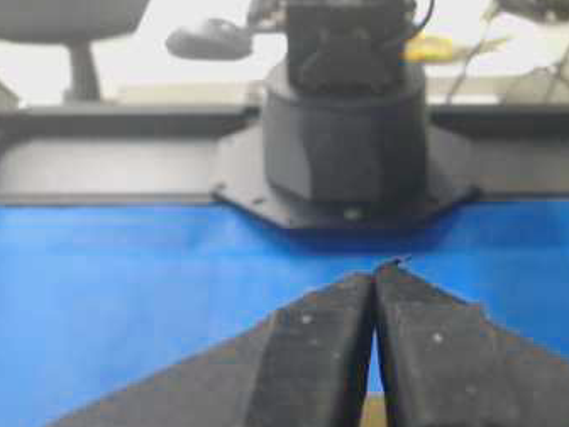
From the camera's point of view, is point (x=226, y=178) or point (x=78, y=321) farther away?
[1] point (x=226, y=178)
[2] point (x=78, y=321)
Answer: [1] point (x=226, y=178)
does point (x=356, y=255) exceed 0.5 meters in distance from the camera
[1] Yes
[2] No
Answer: [1] Yes
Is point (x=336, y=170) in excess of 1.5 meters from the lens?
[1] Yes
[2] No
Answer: [2] No
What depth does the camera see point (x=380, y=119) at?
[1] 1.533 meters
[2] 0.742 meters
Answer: [2] 0.742 meters
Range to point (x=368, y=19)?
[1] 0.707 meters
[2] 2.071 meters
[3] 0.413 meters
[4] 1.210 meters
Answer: [1] 0.707 meters
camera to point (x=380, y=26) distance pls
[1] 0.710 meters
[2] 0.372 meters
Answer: [1] 0.710 meters
